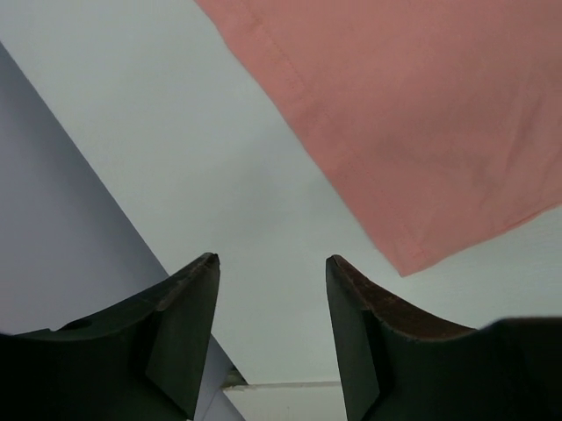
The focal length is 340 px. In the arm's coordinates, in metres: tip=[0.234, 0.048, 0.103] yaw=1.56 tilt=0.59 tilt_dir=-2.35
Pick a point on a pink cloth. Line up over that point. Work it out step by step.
Pink cloth: pixel (422, 103)
Spot straight below the gripper: (334, 181)
Gap right in the picture ≈ 0.044 m
Gap up in the picture ≈ 0.052 m
Picture right, in the arm's axes = (cos(yaw), sin(yaw)) = (cos(1.56), sin(1.56)) = (0.011, 1.000)
Picture up, in the arm's axes = (-sin(yaw), cos(yaw)) = (-1.000, 0.011)
Move = gap right × picture right + gap up × picture up = 0.044 × (0.011, 1.000) + 0.052 × (-1.000, 0.011) = (-0.052, 0.045) m
Goal = tip + move = (0.234, 0.048) + (-0.052, 0.045) = (0.182, 0.093) m
Distance to move = √((-0.052)² + 0.045²) = 0.069 m
Lined up to begin with (within 0.02 m)? 0.069 ≥ 0.02, so no
